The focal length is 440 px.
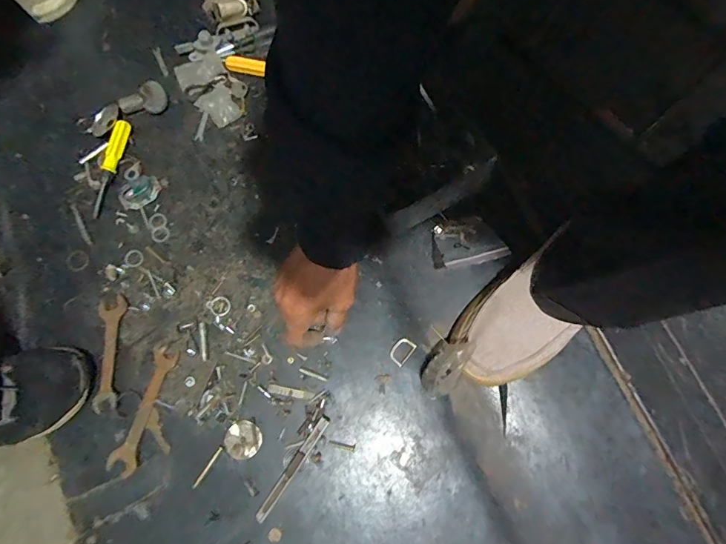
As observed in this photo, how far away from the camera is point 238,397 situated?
18.99 inches

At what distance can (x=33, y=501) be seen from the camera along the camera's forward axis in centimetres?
45.9

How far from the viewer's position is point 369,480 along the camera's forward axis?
0.46m

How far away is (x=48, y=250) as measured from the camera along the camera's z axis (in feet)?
1.76

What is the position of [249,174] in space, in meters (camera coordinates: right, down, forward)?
(-0.146, -0.125, 0.560)

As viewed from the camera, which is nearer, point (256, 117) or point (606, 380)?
point (606, 380)

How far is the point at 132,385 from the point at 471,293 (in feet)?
1.30

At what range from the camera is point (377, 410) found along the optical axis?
47.9 centimetres

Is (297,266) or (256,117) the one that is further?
(256,117)

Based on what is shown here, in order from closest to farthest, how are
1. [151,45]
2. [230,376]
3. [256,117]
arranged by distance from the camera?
1. [230,376]
2. [256,117]
3. [151,45]

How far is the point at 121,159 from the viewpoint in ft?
1.81

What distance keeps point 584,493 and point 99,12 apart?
0.87 metres

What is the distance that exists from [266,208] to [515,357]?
343mm

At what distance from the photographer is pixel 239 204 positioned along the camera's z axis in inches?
21.63

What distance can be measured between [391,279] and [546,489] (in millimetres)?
279

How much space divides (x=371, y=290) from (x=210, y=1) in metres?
0.45

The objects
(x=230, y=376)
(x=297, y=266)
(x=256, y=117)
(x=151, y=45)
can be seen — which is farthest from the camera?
(x=151, y=45)

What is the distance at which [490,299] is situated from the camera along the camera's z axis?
46.2 cm

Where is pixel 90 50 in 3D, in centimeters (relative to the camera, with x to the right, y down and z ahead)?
(-37.7, -30.7, 60.3)

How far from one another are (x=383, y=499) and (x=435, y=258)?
0.894 feet

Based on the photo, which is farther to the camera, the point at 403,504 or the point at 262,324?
the point at 262,324

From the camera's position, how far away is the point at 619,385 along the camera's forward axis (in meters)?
0.47

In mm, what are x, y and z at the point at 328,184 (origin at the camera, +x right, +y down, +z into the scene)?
(-44, -113, 559)
